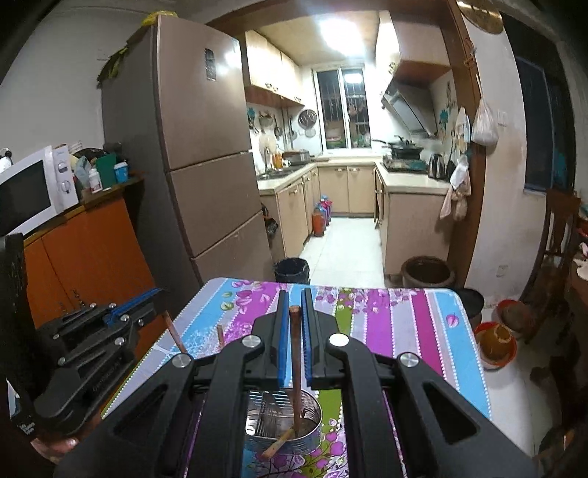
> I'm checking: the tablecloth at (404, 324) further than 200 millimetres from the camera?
Yes
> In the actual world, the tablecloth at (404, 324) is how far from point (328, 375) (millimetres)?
Estimated: 488 millimetres.
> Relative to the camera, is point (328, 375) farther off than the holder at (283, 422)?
No
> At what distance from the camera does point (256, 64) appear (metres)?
I'd estimate 1.50 metres.
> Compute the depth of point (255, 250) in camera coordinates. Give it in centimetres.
About 126 centimetres from the camera.
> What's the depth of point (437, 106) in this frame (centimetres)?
About 138 centimetres.
